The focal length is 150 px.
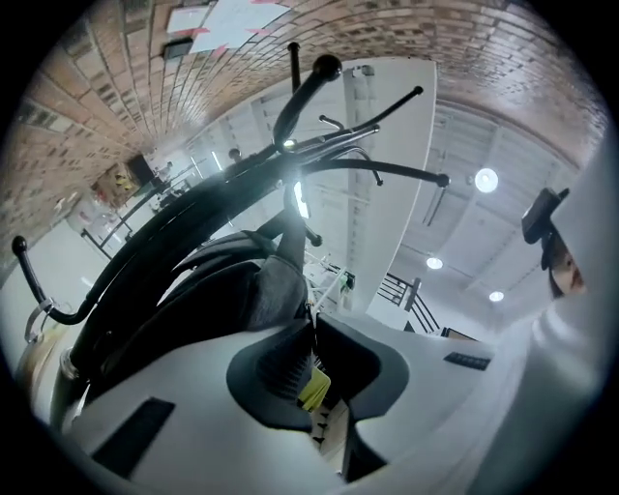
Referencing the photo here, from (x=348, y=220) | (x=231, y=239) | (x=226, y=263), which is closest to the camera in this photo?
(x=226, y=263)

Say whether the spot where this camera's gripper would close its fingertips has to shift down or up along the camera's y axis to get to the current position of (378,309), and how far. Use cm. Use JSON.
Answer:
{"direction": "down", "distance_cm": 160.8}

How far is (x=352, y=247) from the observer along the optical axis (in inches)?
110.93

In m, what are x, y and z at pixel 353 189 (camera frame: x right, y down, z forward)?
(0.581, -0.788, 1.907)

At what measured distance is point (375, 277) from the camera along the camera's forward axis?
8.183 feet

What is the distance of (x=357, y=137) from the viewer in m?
0.271

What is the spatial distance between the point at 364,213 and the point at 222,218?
7.194 ft

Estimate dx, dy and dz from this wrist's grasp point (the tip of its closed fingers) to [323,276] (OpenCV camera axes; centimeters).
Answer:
(13.0, 30.9, 154.5)

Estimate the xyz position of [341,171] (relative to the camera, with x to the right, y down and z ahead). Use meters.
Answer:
(0.408, -1.000, 1.820)

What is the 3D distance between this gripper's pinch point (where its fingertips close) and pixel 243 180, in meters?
0.148

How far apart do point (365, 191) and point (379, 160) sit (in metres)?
0.697

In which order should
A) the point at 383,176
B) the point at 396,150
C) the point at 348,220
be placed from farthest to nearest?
the point at 348,220 → the point at 383,176 → the point at 396,150

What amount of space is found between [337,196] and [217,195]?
2.243 m

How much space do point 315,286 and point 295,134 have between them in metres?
2.177

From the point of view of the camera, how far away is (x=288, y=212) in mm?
195

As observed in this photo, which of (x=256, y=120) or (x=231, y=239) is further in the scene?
(x=256, y=120)

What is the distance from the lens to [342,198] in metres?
2.140

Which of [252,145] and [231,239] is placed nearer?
[231,239]

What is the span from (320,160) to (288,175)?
0.056 meters

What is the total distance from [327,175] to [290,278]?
7.190 ft

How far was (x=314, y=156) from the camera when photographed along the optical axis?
189 millimetres

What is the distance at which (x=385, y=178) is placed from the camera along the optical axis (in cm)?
125.1

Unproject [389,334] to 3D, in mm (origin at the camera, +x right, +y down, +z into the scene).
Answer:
(44, 51, 69)

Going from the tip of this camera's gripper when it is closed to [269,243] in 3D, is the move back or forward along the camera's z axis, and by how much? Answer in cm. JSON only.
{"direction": "forward", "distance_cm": 9.1}

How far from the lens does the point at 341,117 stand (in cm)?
131.0

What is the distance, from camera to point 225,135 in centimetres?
274.8

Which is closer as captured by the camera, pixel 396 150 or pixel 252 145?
pixel 396 150
